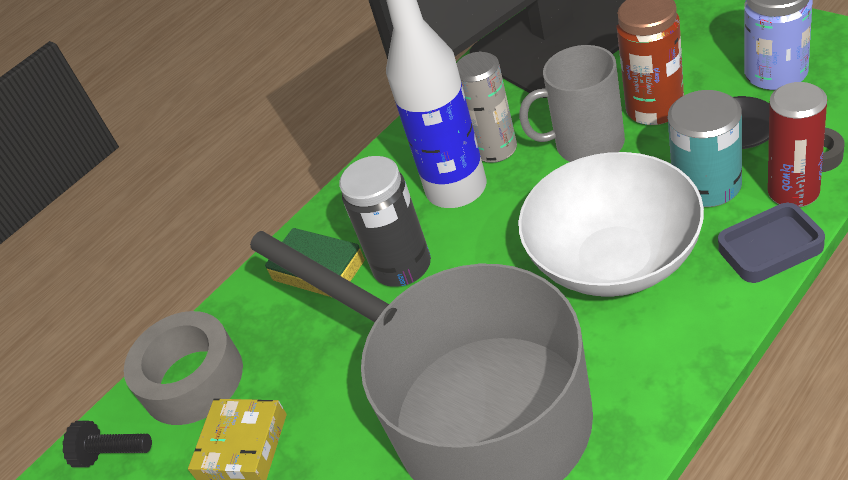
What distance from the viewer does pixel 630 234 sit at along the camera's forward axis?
3.521ft

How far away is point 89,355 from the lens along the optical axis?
7.840 ft

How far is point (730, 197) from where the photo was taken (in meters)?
1.070

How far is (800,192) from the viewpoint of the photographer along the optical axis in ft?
3.374

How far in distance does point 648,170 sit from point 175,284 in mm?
1673

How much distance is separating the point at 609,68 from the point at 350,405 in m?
0.483

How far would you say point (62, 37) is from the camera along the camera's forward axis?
3.476m

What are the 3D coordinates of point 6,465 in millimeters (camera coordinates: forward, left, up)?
(2217, 937, -506)

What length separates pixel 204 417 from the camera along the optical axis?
104.3cm

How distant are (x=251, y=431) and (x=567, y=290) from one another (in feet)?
1.172

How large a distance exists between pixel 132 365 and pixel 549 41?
68.3 centimetres

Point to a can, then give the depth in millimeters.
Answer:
(708, 143), 1007 millimeters

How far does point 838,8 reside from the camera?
8.567 feet

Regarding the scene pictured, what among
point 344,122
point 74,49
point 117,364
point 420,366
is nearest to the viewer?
point 420,366

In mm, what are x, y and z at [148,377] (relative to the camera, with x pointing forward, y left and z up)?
(1059, 295, -147)

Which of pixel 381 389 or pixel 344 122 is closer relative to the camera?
pixel 381 389

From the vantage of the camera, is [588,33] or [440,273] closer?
[440,273]

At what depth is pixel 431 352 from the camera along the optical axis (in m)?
1.008
